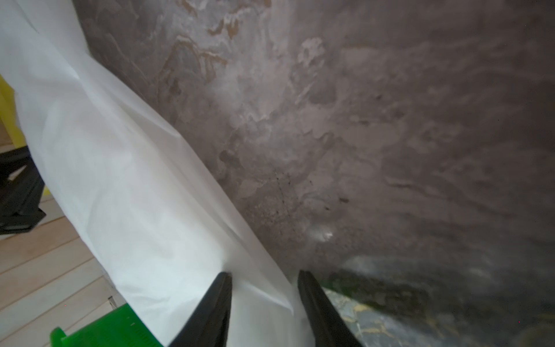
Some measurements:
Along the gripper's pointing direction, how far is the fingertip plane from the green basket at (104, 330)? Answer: 8.1 centimeters
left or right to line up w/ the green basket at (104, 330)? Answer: left
